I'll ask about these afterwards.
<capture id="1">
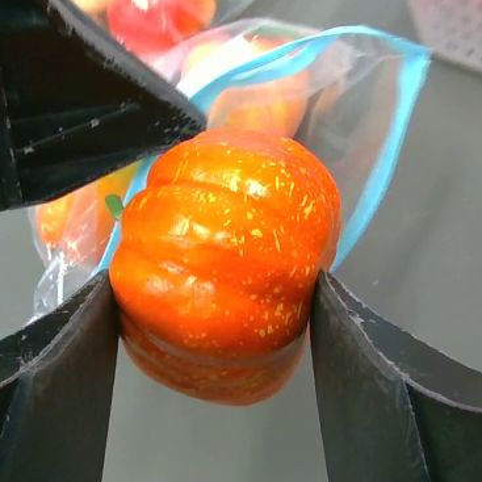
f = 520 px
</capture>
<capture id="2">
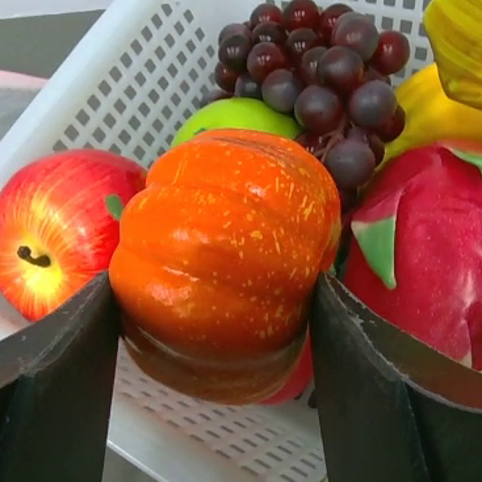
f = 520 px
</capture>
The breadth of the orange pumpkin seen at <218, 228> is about 5.0cm.
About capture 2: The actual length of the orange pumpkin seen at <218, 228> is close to 7.1cm.
